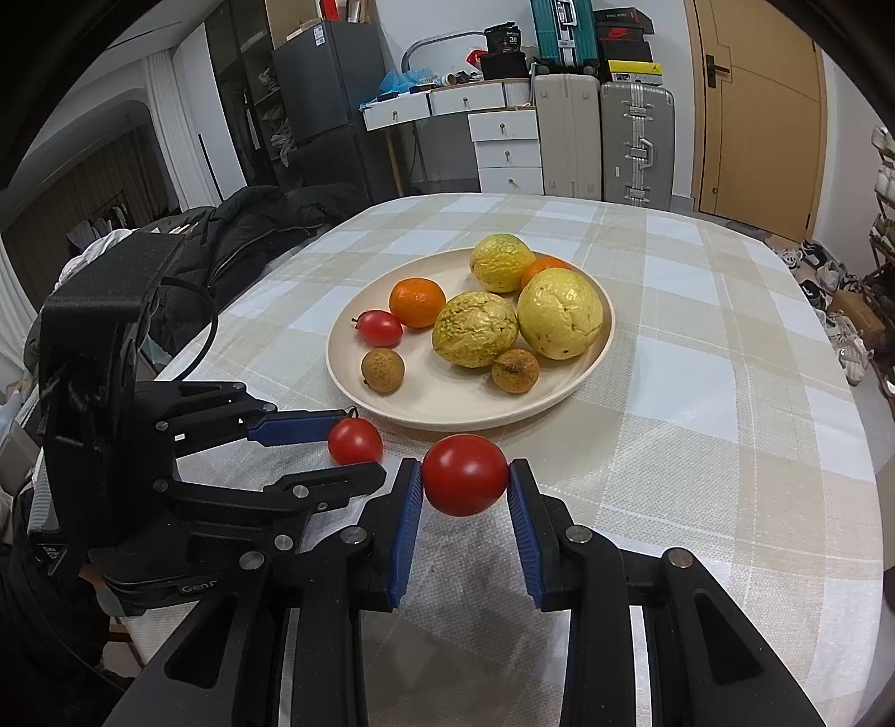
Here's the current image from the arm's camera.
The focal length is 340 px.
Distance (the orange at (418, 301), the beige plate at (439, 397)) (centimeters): 8
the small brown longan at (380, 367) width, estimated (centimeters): 3
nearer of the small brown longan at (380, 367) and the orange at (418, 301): small brown longan
